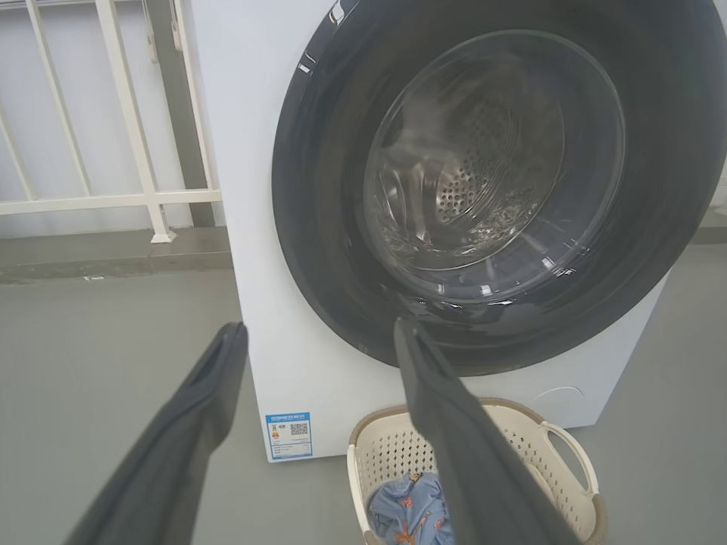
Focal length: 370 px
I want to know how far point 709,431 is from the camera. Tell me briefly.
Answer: 0.707 m from the camera.
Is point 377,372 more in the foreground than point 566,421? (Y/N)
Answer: Y
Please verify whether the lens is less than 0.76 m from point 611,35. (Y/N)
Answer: Y
